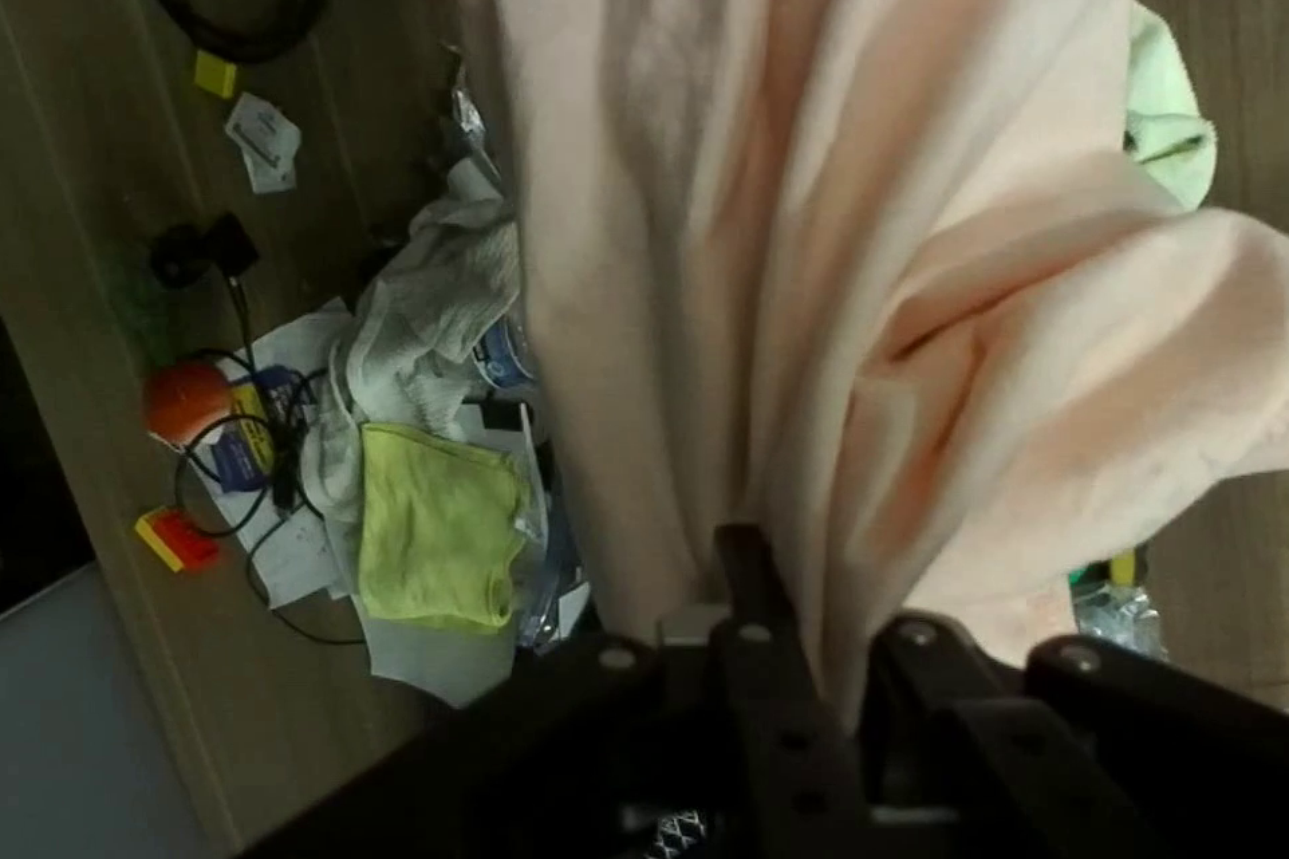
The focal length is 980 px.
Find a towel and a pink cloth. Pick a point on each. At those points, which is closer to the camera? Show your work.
Towel: at (445, 488), depth ≈ 80.8 cm
Pink cloth: at (910, 347), depth ≈ 15.9 cm
Depths: 15.9 < 80.8
Closer: pink cloth
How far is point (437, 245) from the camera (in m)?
0.74
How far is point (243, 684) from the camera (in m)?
1.10
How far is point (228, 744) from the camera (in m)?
1.16
